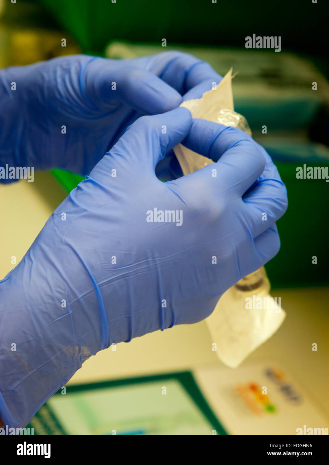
At what distance from the camera does the spot at (129,228) appear? Use a full sentence.
The spot at (129,228) lies at roughly 0.329 m from the camera.

How far off is the clear plastic film from whoever took this picture? Use a full sentence.
From the lens, the clear plastic film is about 0.396 m away.

Who's farther from the camera here, the spot at (154,215) or the spot at (54,79)? Use a full sentence.
For the spot at (154,215) versus the spot at (54,79), the deeper object is the spot at (54,79).

distance camera the spot at (118,179)
Use a full sentence.
From the viewpoint of this photo, the spot at (118,179) is 0.338 m away.

How far is the spot at (54,79) away from the clear plastic film at (252,290)? Use a full sentence.
The distance from the spot at (54,79) to the clear plastic film at (252,290) is 0.197 m.

The spot at (154,215) is how far from the spot at (129,228)? Use a full sentence.
The segment joining the spot at (129,228) and the spot at (154,215) has a length of 0.015 m.

